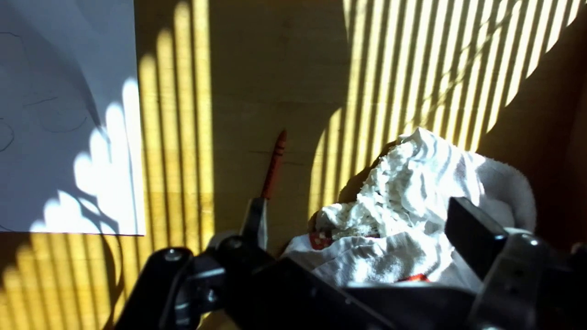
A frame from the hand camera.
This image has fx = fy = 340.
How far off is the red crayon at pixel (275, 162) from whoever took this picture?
32.0 cm
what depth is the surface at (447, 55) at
31.9 cm
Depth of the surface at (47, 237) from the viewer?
31.9 cm
